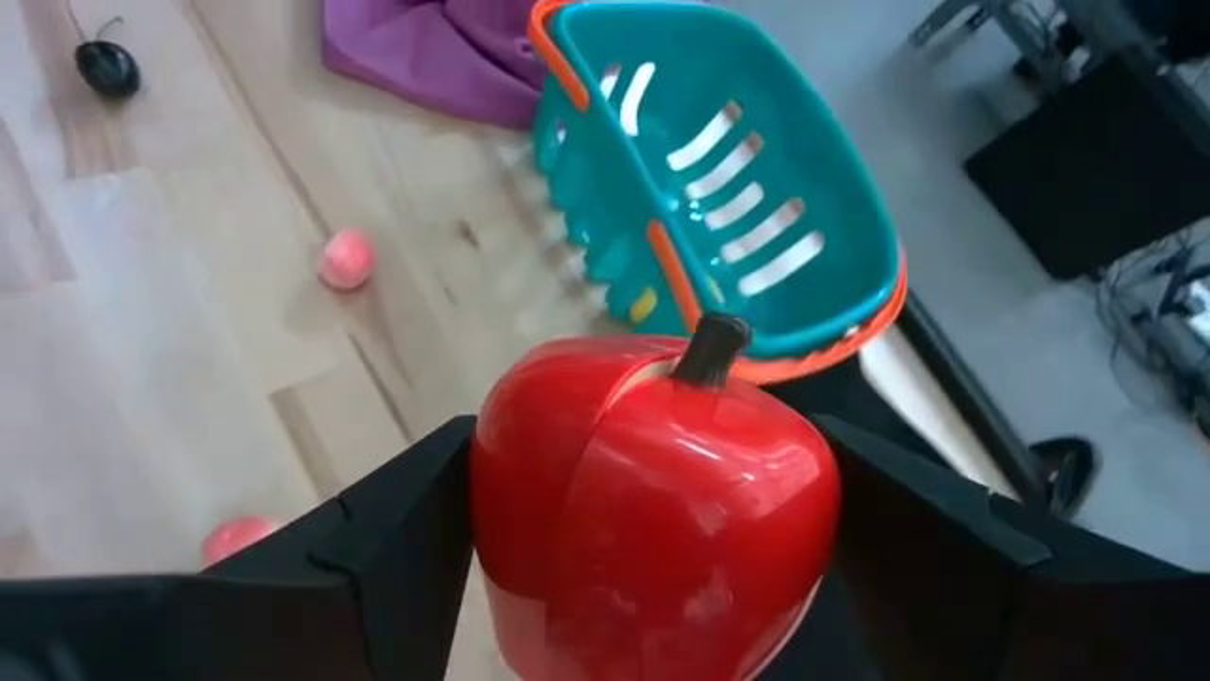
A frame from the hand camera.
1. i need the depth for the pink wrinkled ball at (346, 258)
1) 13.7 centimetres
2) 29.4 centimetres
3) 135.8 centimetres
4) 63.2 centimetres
2) 29.4 centimetres
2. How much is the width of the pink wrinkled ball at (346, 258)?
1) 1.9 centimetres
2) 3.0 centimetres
2) 3.0 centimetres
